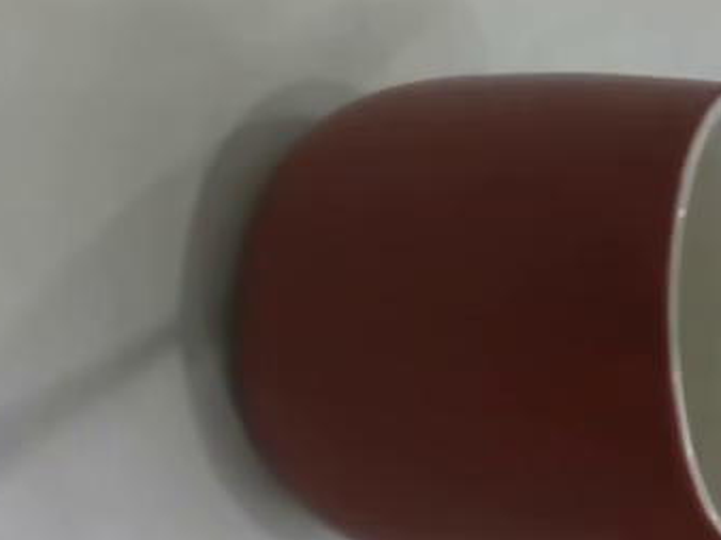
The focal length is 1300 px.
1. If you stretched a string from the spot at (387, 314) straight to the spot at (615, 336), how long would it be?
That's roughly 3.9 cm.
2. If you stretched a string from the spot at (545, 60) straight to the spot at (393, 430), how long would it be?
That's roughly 17.0 cm.
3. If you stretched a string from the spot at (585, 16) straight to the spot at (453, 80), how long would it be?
That's roughly 14.3 cm.
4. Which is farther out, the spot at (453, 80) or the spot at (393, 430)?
The spot at (453, 80) is more distant.
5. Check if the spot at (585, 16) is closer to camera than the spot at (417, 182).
no
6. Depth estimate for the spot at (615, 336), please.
Depth: 19.0 cm.
